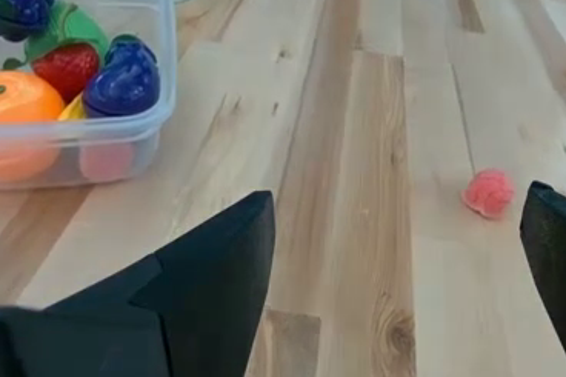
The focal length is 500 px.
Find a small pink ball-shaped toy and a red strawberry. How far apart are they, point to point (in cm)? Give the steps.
Small pink ball-shaped toy: pixel (489, 193), depth ≈ 29.5 cm
Red strawberry: pixel (69, 65), depth ≈ 26.6 cm
Offset in the image plane ≈ 24.4 cm
Depth offset = 29.5 - 26.6 = 2.9 cm
Distance = √(offset in the image plane² + depth offset²) = √(24.4² + 2.9²) = 24.6 cm
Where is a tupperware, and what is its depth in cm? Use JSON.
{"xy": [100, 150], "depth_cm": 24.6}
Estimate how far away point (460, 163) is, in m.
0.338
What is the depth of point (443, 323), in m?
0.239
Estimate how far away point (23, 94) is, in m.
0.245
